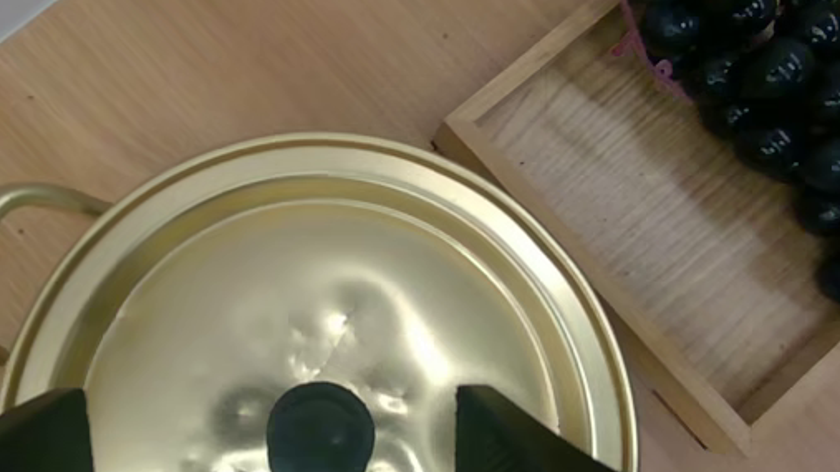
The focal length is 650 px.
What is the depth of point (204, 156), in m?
0.179
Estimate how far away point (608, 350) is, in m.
0.176
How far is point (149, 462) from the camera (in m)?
0.170
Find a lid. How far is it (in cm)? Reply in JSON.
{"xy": [289, 280], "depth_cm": 17.8}
